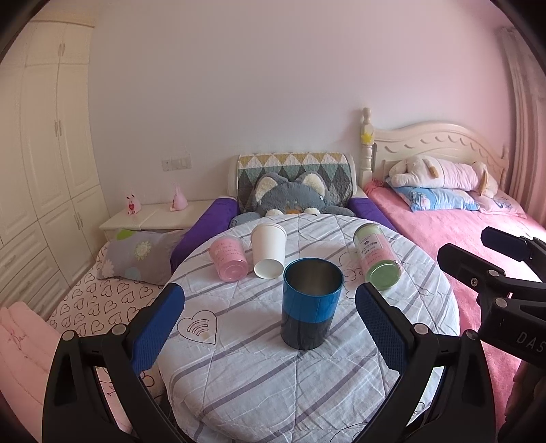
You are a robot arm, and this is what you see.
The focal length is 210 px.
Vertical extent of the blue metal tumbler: 0.103 meters.
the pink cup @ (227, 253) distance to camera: 0.356 meters.
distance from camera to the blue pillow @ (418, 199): 0.913 meters.
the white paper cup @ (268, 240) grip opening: 0.057 meters.
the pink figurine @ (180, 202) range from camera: 1.328 meters.
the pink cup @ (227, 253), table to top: 0.058 meters.
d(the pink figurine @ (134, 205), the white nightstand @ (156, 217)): 0.314 meters.
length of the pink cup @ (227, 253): 0.084 meters.
